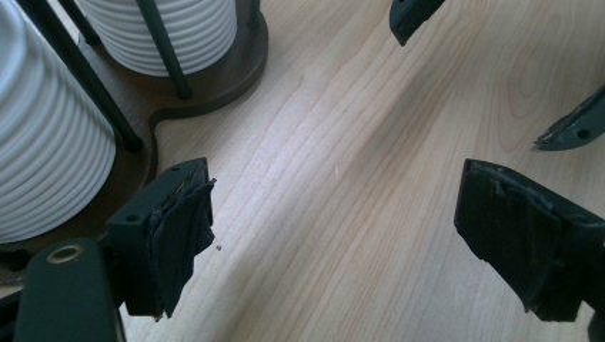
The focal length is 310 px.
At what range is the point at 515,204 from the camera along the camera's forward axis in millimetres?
77

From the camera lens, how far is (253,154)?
16.8cm

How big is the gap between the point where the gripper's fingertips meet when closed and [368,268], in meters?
0.06

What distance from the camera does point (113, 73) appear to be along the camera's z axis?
0.547ft

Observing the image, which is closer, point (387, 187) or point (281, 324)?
point (281, 324)

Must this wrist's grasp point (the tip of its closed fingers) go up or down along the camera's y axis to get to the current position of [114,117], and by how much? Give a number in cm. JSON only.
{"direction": "up", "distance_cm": 3.0}

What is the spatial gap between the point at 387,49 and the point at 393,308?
0.537 feet

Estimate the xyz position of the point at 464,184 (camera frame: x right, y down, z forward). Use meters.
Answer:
(0.050, 0.004, 0.096)

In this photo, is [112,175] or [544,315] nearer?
[544,315]

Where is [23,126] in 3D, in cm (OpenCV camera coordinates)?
(-8.6, -1.4, 9.5)

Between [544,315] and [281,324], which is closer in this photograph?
[544,315]

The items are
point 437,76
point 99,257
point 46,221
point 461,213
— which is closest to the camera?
point 99,257

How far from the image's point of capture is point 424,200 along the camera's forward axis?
0.550 feet

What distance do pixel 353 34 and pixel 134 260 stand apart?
0.20 meters

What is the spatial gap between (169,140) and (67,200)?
55mm

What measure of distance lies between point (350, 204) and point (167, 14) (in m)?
0.12

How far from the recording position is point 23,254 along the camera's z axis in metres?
0.12

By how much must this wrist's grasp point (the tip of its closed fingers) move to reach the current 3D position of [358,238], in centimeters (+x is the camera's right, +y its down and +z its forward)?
(1.8, 2.6, 4.1)

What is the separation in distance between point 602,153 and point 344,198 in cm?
17.2

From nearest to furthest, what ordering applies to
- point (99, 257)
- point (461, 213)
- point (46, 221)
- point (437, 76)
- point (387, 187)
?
point (99, 257)
point (461, 213)
point (46, 221)
point (387, 187)
point (437, 76)

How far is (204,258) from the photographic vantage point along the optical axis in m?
0.14

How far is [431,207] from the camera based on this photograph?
166mm

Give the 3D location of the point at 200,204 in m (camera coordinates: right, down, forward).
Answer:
(-0.030, 0.010, 0.091)

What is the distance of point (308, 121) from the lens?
18.0 cm

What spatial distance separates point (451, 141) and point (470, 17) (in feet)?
0.39

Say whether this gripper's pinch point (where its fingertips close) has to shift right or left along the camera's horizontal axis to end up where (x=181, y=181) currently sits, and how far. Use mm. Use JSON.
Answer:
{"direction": "left", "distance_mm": 42}

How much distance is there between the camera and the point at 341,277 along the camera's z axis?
146 mm
